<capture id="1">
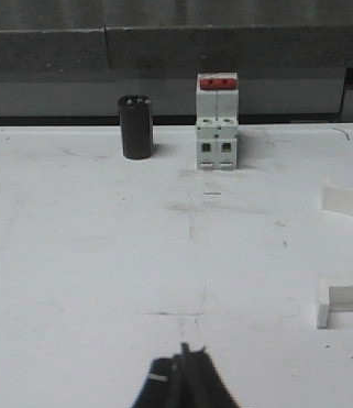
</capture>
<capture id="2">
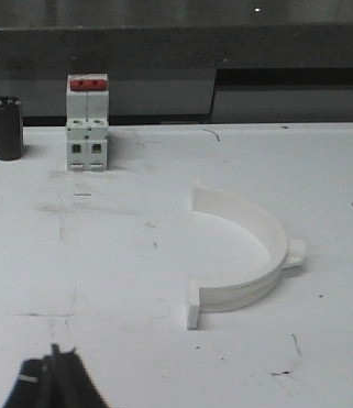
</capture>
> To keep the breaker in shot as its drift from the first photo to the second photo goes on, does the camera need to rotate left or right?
Left.
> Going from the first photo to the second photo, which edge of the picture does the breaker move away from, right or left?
Right.
